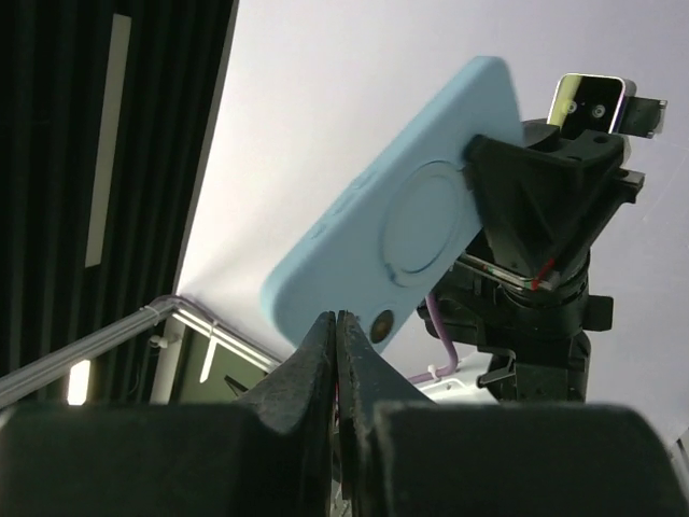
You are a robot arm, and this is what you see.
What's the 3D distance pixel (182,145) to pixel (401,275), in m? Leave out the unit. 2.601
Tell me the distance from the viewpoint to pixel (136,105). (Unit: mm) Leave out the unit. 2147
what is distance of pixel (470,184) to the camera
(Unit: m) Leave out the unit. 0.212
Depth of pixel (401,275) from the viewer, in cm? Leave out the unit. 20.0
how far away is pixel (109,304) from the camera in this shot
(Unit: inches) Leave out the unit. 101.7
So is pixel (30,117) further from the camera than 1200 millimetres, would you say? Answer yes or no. yes
